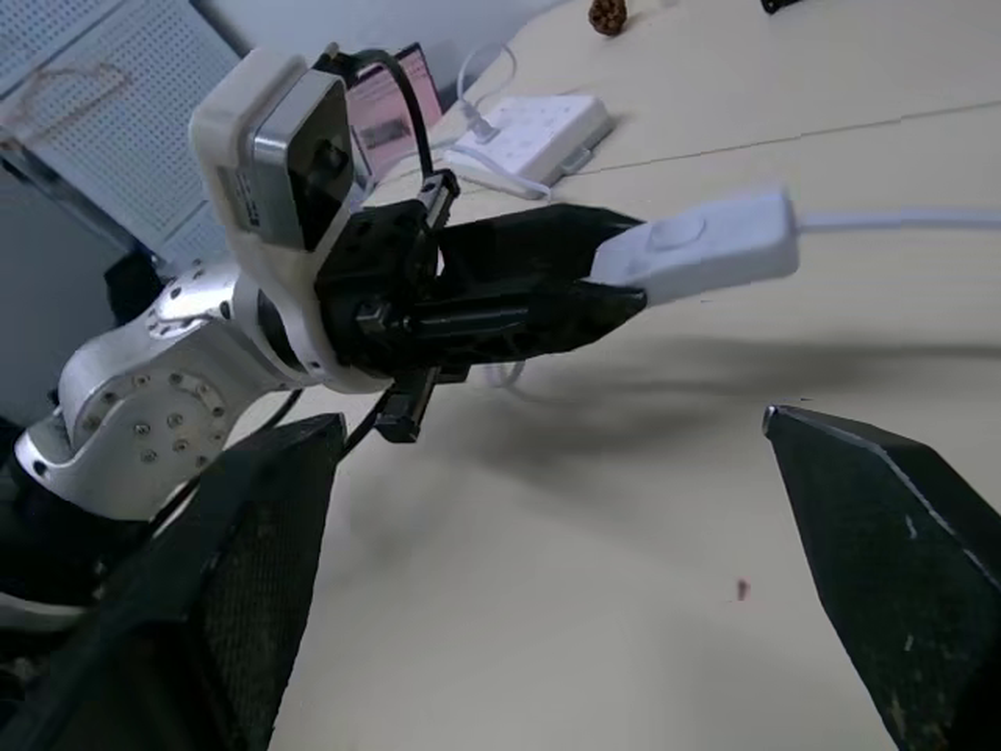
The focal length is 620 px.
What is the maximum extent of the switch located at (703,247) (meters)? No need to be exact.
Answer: It's 0.06 m long.
